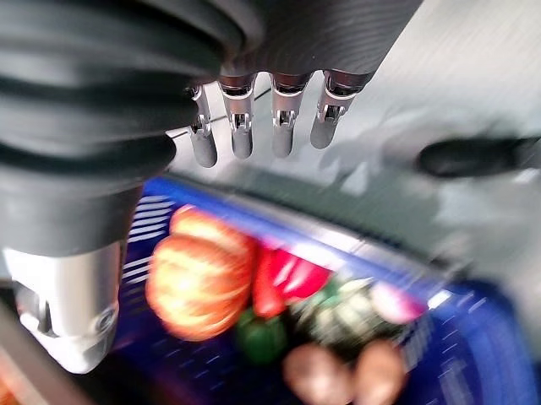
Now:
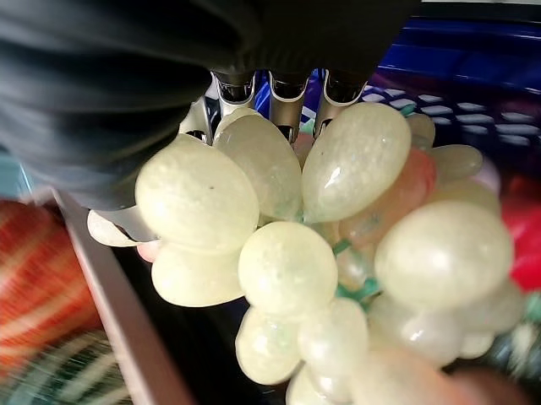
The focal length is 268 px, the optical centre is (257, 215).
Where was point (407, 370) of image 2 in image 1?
out of view
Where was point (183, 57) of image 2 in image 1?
on the gripper
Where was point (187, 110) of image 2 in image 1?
on the gripper
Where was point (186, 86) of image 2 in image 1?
on the gripper
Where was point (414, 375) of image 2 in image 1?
out of view
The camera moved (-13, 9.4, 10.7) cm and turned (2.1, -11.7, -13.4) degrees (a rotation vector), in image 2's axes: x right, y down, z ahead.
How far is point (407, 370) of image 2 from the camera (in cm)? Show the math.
Same point in image 1: out of view, so can't triangulate
Depth ≈ 7.8 cm
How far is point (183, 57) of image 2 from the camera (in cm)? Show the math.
Same point in image 1: it moves with the camera, so can't triangulate
Depth ≈ 5.4 cm
